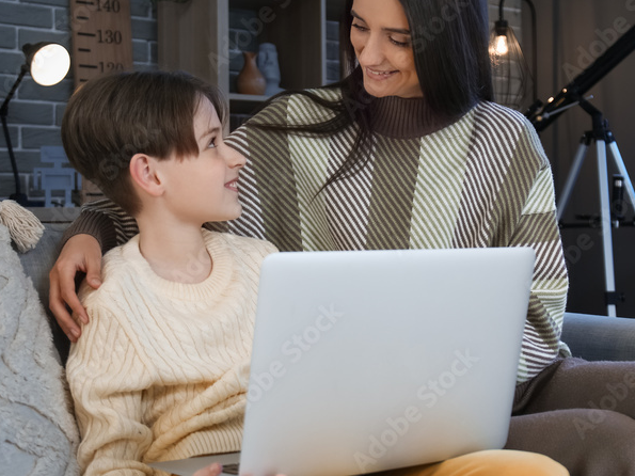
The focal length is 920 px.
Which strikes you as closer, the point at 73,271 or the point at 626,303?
the point at 73,271

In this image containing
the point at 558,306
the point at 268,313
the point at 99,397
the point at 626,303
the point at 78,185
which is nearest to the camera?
the point at 268,313

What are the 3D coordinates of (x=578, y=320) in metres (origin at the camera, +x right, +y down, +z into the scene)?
(0.47, 0.15, 1.67)

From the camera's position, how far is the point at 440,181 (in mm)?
1518

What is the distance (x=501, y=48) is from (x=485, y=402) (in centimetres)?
309

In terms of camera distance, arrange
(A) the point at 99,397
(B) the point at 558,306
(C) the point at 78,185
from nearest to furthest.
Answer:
1. (A) the point at 99,397
2. (B) the point at 558,306
3. (C) the point at 78,185

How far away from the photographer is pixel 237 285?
1.26 metres

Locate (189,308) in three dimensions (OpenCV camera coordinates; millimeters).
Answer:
(-166, 92, 1197)

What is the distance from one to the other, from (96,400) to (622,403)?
71cm

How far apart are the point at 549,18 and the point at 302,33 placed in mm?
1370

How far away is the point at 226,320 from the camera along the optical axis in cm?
120

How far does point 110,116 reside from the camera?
1272mm

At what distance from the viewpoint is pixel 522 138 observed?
153 cm

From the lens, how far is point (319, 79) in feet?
11.3

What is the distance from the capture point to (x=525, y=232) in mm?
1488

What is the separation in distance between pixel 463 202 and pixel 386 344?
0.67 metres

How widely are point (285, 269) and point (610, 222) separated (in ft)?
9.52

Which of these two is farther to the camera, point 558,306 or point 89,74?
point 89,74

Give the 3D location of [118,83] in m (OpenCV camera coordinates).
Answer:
(-0.28, -0.22, 1.30)

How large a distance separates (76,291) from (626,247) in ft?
10.3

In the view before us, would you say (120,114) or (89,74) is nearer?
(120,114)

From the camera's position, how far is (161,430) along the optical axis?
115cm

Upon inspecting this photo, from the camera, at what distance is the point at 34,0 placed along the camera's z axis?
3.18 meters
